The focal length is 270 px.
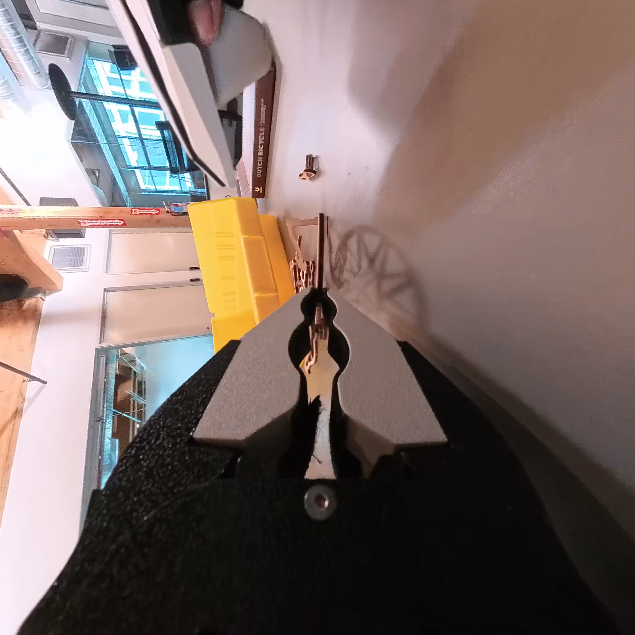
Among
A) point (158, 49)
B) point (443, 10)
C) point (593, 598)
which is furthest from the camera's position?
point (158, 49)

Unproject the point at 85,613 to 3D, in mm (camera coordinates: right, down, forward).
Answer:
(-33, 42, 38)

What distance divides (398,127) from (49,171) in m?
5.610

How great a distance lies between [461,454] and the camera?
6.2 cm

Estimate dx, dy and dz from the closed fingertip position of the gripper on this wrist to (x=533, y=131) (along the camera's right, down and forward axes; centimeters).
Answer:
(5.5, -3.2, -8.5)

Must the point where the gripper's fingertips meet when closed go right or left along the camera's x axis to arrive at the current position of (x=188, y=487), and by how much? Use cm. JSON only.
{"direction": "left", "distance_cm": 2.7}

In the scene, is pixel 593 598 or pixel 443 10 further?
pixel 443 10

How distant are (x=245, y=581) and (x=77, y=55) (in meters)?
7.267

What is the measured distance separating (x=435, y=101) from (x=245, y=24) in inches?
4.41

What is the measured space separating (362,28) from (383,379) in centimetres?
16.6

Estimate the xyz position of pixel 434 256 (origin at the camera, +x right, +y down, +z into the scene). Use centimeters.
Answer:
(4.5, -2.4, 10.4)

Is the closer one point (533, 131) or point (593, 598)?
point (593, 598)

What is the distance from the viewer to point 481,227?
8.4 centimetres

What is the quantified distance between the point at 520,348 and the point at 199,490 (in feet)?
0.291

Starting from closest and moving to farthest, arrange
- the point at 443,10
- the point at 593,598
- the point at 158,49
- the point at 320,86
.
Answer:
the point at 593,598 → the point at 443,10 → the point at 158,49 → the point at 320,86

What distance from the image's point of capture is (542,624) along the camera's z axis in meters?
0.037

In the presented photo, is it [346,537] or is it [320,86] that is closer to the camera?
[346,537]

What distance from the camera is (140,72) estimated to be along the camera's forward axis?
182.62 inches

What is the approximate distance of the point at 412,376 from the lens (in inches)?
3.21

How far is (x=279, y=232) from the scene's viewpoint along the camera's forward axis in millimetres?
335

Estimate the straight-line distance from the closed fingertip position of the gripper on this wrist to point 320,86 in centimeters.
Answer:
14.3

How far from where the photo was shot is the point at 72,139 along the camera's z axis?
387.5 centimetres

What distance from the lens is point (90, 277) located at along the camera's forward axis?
4039 mm

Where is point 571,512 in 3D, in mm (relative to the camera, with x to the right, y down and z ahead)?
(66, 51, 70)

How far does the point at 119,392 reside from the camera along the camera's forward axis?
352.1cm

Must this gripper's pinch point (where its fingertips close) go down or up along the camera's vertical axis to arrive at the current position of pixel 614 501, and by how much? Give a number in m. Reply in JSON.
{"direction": "down", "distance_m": 0.057}

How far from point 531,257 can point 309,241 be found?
0.179 metres
